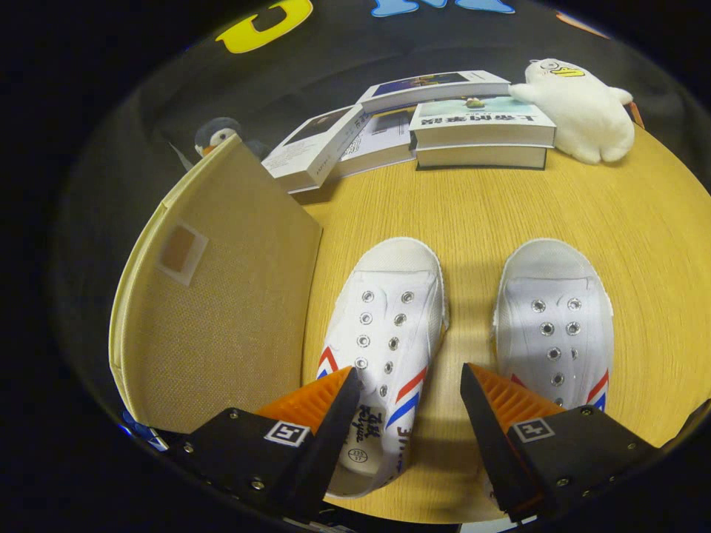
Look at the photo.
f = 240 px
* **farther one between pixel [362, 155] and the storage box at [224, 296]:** pixel [362, 155]
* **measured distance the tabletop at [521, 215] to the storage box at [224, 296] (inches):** 10.7
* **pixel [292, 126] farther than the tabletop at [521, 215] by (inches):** 17.5
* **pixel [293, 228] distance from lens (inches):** 9.9
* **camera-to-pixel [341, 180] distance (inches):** 13.9
